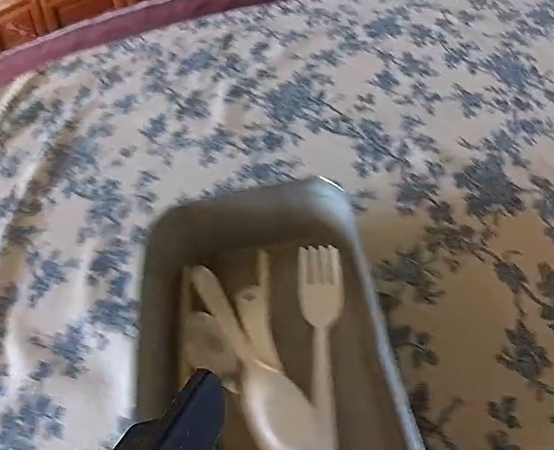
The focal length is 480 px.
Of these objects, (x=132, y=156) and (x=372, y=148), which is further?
(x=132, y=156)

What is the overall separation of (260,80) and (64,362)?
13.22 inches

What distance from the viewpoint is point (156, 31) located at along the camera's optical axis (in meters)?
0.661

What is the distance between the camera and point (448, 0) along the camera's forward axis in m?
0.593

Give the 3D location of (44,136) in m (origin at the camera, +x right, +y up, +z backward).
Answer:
(-0.283, 0.105, -0.512)

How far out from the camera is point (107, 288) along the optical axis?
32.5 centimetres

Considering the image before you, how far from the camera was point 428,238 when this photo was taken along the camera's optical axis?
0.302 metres

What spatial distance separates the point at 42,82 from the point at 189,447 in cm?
67.1

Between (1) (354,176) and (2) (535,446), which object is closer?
(2) (535,446)

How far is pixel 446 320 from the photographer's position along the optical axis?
0.258m

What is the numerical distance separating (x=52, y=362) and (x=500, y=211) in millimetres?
329

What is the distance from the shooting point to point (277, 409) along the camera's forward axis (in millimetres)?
207

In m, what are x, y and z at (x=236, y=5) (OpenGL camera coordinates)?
(-0.114, 0.493, -1.000)

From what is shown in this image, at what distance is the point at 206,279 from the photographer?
0.295m

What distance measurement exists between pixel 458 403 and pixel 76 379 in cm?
23.3

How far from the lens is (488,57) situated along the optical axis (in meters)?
0.461

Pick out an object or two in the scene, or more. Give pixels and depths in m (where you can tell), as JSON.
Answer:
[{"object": "white plastic fork", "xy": [319, 292], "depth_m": 0.278}, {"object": "grey tray", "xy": [364, 277]}]
